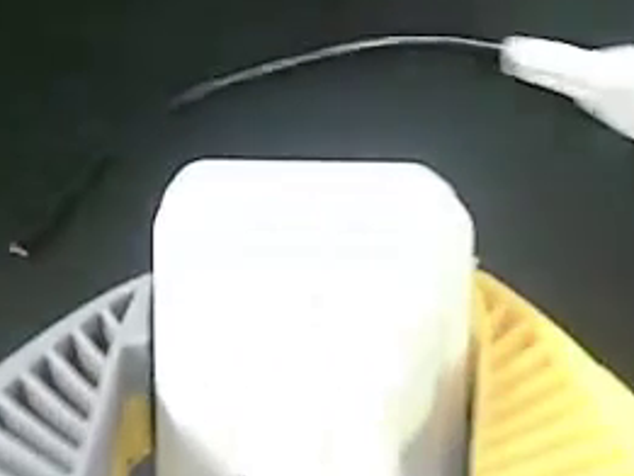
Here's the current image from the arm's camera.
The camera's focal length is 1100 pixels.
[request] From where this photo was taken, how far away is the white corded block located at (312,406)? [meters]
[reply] about 0.11 meters
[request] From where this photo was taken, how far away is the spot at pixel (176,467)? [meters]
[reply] about 0.12 meters
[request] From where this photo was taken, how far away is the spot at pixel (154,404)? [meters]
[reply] about 0.12 meters
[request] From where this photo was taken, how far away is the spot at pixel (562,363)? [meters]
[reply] about 0.11 meters
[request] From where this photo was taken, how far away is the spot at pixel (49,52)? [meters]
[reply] about 0.25 meters
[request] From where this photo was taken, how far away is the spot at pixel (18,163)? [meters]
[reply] about 0.24 meters
